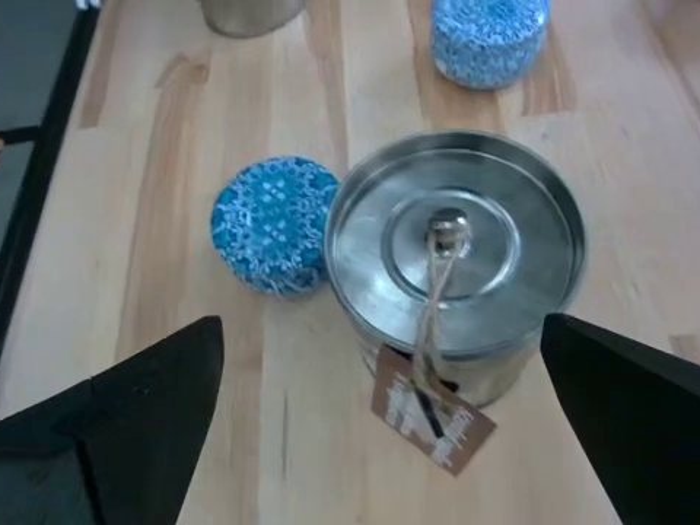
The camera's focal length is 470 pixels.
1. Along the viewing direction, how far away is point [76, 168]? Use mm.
293 mm
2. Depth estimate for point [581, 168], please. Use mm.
240 mm
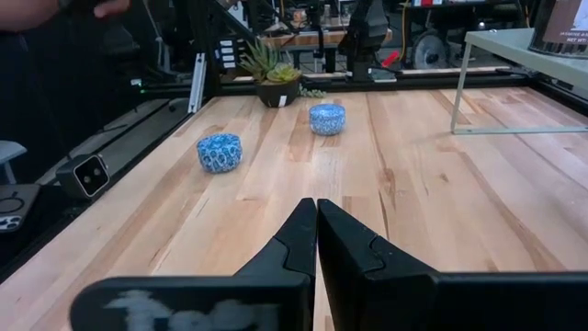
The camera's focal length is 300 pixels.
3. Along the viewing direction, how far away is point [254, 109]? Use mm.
653 mm
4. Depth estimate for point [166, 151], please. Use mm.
501 mm
